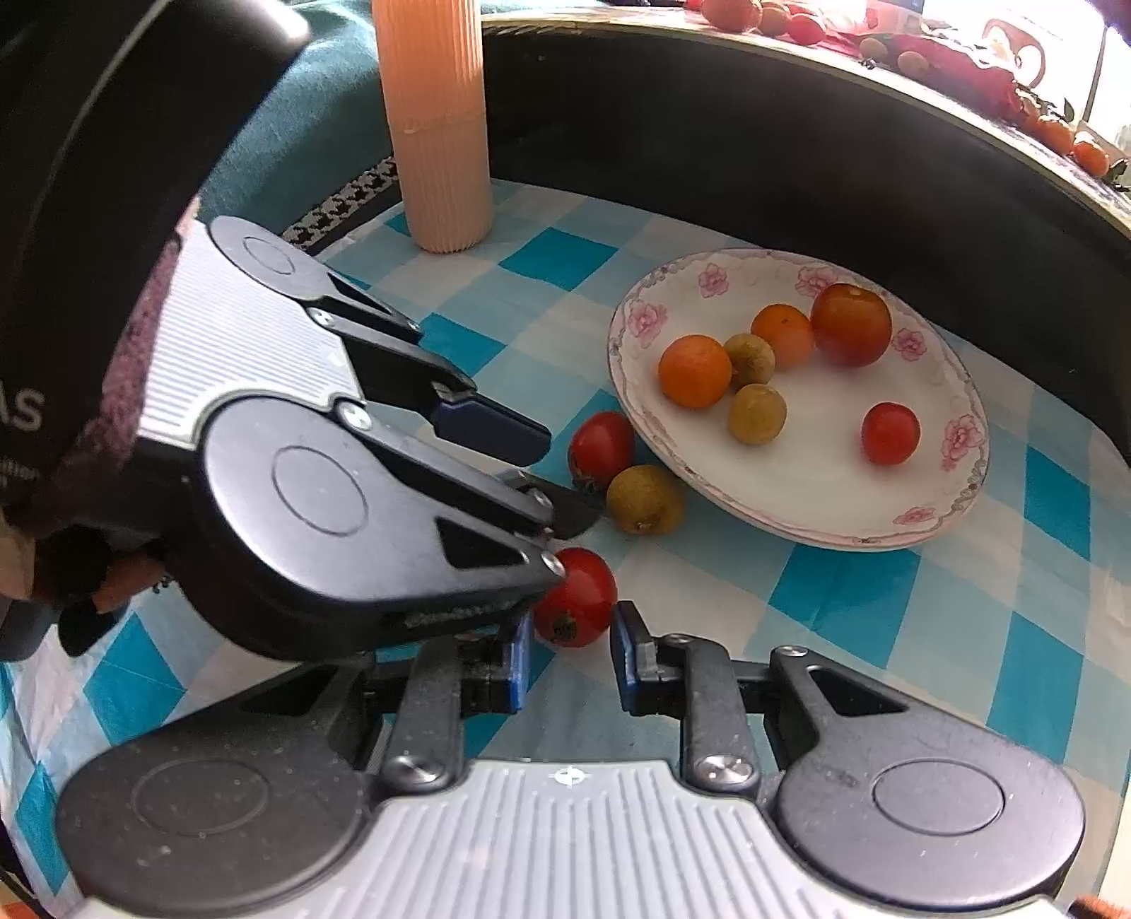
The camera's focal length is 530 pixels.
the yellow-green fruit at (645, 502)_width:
0.028 m.
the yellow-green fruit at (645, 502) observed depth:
0.185 m.
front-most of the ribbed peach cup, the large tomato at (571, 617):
The large tomato.
